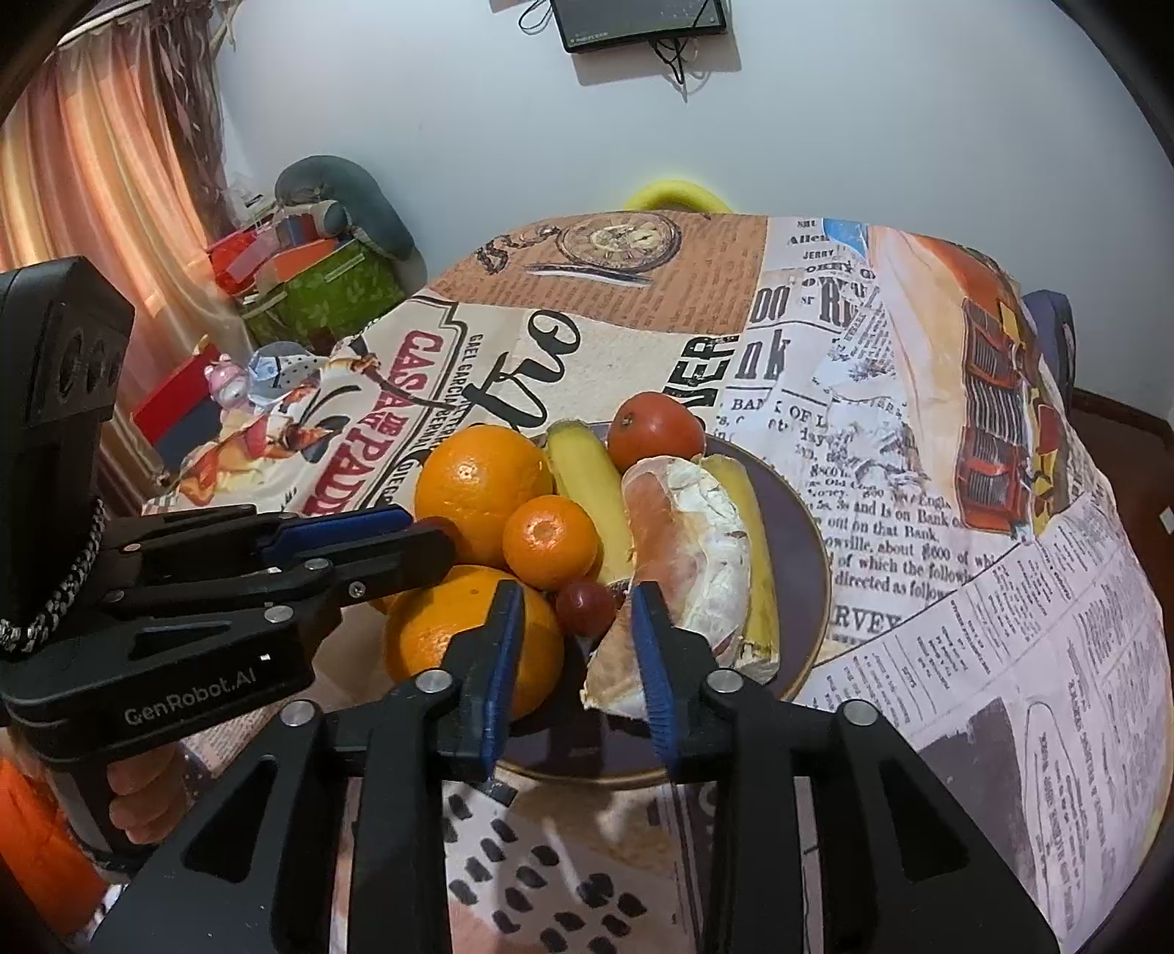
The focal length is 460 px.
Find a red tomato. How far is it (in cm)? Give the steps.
Location: (650, 425)
Opposite edges: (607, 438), (696, 419)
Apparent size = √((696 - 607)² + (438 - 419)²) = 91 px
True size ≈ 4.5 cm
Depth = focal length × true size / apparent size = 460 × 4.5 / 91 = 22.7 cm
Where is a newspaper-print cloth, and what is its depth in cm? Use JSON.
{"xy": [874, 362], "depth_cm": 25.0}
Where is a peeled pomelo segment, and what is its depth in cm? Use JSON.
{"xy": [690, 538], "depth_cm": 13.7}
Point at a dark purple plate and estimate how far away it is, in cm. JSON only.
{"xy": [564, 740], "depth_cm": 14.2}
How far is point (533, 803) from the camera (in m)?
0.138
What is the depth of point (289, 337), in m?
1.234
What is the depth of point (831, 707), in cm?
13.7
